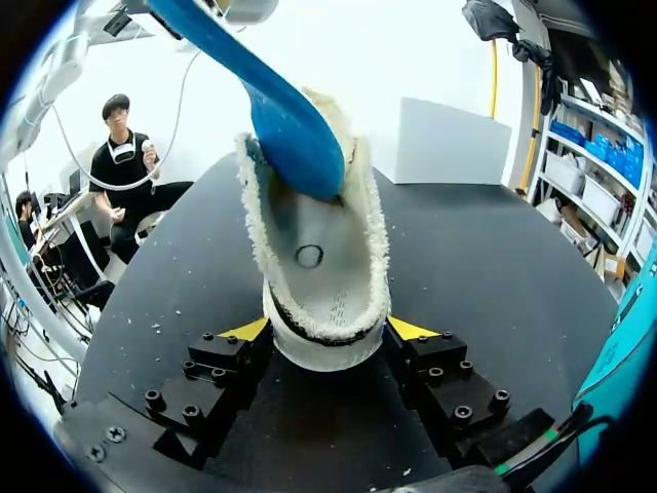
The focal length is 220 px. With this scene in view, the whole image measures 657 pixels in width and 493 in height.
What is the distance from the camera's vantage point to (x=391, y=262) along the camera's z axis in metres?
0.183

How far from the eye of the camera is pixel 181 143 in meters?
1.094

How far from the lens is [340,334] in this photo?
0.271 feet

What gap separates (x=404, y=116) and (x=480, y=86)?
138.7cm

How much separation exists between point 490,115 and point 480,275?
1393 mm

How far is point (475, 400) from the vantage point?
0.042 m

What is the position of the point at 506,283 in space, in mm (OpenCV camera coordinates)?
(167, 37, 152)

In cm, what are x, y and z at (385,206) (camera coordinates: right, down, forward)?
(7.0, -4.7, 26.5)

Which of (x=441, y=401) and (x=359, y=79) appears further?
(x=359, y=79)

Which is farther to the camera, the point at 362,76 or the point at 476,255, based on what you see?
the point at 362,76

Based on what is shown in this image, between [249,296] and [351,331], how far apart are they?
10.0cm

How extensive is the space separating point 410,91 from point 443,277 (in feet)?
4.557

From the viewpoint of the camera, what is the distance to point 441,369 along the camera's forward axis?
0.205 ft

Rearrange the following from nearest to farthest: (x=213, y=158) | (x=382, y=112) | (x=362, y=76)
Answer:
(x=382, y=112)
(x=362, y=76)
(x=213, y=158)

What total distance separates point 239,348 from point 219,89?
146.8 cm

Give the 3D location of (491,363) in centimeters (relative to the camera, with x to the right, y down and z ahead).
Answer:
(10.8, 8.0, 9.9)

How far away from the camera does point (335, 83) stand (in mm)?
1045

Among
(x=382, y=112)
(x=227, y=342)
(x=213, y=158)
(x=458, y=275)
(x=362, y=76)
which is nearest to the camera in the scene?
(x=227, y=342)

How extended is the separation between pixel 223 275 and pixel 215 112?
1365mm

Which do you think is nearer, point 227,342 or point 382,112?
point 227,342

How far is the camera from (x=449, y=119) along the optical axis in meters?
0.268

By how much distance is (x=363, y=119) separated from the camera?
0.394m

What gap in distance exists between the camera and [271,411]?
0.291 feet
